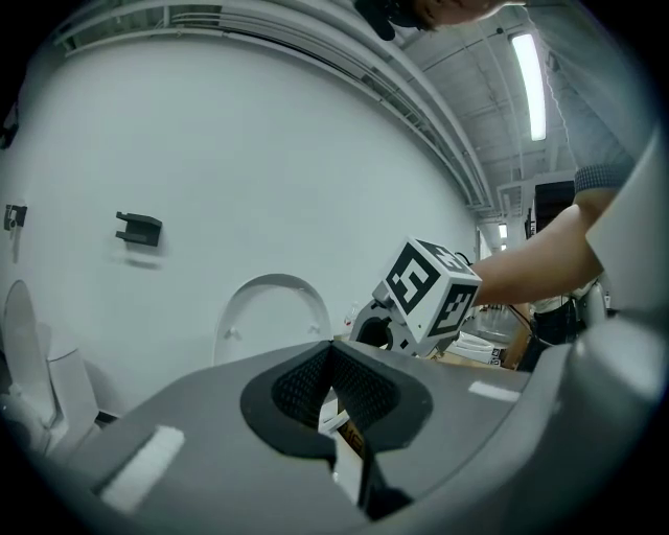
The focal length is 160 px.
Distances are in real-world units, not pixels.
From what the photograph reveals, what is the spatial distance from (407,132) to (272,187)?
61.74 inches

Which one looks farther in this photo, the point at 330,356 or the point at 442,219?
the point at 442,219

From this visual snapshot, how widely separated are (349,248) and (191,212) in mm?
762

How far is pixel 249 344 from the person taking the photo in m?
0.388

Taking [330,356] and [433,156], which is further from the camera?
[433,156]

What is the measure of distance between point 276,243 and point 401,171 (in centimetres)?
119.2

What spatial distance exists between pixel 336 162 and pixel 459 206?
2.263 meters

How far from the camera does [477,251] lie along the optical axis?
101.66 inches

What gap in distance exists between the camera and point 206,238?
0.515 metres

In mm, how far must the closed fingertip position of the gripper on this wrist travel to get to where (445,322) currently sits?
92

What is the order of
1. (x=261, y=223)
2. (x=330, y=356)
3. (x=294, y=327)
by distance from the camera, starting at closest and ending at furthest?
(x=330, y=356) < (x=294, y=327) < (x=261, y=223)

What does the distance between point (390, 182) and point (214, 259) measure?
1.205 metres

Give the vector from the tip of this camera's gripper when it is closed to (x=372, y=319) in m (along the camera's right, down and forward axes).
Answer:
(0.048, 0.019, 0.104)

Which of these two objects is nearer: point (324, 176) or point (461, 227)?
point (324, 176)

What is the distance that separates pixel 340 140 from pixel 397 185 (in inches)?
22.21

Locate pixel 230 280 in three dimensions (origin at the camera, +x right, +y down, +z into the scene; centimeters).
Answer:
(-41.2, 5.1, 57.1)

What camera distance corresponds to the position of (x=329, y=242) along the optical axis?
80.8 cm

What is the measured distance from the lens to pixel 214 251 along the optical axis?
0.535 meters

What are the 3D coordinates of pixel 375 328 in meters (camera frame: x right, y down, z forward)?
(0.063, 0.090, 0.220)

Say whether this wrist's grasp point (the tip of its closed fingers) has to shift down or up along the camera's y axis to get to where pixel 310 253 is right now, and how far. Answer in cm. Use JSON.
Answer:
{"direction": "up", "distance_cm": 12.4}

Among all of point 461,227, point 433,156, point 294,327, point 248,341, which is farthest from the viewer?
point 461,227

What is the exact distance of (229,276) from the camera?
1.865 ft

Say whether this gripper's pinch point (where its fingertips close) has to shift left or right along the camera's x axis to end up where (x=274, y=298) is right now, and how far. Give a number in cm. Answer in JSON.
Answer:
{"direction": "left", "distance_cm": 18.2}

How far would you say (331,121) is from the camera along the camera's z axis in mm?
793

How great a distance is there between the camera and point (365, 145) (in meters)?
0.938

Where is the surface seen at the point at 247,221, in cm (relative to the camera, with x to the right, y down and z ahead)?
(-35.6, -19.5, 59.6)

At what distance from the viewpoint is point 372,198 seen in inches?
38.04
